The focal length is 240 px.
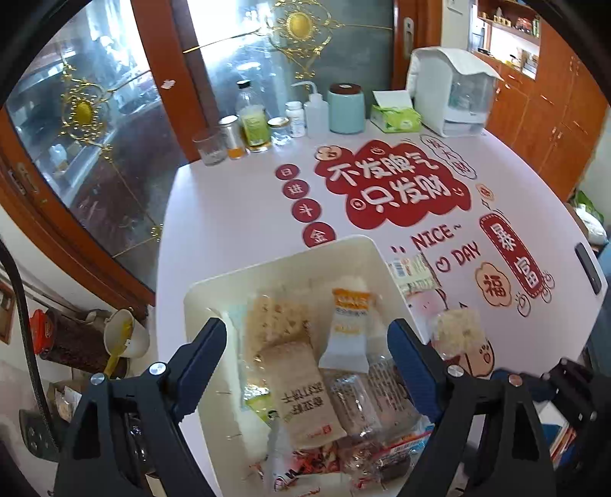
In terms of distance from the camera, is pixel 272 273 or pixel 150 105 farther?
pixel 150 105

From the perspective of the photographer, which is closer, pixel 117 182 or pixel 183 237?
pixel 183 237

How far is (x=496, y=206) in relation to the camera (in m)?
0.402

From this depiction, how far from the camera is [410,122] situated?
54.8 centimetres

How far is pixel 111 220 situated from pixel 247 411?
2.782ft

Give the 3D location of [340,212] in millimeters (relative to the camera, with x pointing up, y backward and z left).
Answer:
(84, -419, -67)

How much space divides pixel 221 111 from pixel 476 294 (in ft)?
2.368

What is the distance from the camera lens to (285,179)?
487mm

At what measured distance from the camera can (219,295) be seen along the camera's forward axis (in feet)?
0.957

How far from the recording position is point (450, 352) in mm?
244

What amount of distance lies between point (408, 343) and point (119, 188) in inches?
34.78

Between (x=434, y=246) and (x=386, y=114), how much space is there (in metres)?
0.411

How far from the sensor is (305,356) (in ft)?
0.761

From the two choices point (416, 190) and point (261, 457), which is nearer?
point (261, 457)

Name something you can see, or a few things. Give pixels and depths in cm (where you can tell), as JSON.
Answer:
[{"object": "phone", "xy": [588, 268]}, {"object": "teal canister", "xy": [346, 109], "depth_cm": 51.6}, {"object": "orange-and-white packet", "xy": [349, 325], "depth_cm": 25.8}, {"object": "green-white packet", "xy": [414, 273], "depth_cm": 31.9}, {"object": "white appliance", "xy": [453, 92], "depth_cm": 43.0}, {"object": "white bin", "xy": [214, 283], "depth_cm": 27.1}]

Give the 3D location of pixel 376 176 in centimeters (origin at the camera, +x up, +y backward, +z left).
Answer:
(17.9, -47.1, -15.8)

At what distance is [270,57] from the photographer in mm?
440

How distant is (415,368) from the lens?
7.9 centimetres
